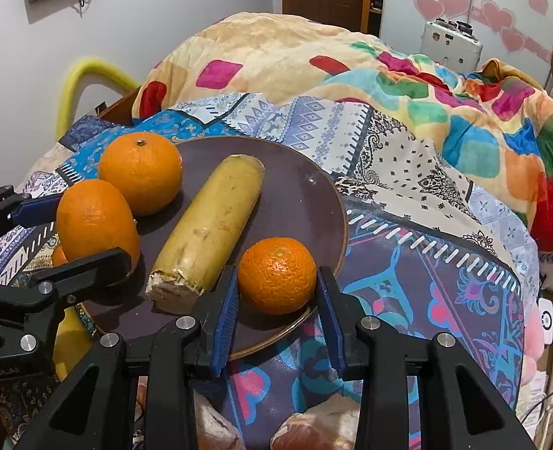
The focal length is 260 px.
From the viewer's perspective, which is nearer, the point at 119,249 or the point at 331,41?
the point at 119,249

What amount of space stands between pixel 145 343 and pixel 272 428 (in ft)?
0.271

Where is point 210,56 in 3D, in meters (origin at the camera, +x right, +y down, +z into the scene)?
(-0.153, -0.384, 0.488)

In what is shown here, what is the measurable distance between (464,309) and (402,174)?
200 mm

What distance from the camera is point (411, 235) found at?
17.2cm

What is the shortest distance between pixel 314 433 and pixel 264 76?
500 millimetres

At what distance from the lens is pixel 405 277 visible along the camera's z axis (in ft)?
0.508

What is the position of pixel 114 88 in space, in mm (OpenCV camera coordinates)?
(-841, -693, 999)

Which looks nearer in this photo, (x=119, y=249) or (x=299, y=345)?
(x=119, y=249)

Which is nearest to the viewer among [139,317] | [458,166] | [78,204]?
[78,204]

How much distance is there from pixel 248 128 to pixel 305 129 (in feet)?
0.321

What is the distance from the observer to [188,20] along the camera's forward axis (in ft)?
3.932

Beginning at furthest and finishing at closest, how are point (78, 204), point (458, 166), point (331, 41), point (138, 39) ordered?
point (138, 39) → point (331, 41) → point (458, 166) → point (78, 204)

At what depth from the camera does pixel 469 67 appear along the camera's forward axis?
3.044ft

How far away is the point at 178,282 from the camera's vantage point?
0.377 feet

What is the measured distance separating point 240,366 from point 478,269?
0.583 feet

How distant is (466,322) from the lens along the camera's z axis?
0.129m

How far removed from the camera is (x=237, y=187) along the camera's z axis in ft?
0.504

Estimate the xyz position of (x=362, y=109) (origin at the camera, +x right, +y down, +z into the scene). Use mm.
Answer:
(116, -154, 308)

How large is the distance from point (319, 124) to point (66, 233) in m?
0.322

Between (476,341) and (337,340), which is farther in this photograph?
(476,341)

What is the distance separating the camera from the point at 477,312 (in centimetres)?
13.1

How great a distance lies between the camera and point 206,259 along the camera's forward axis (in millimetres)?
124
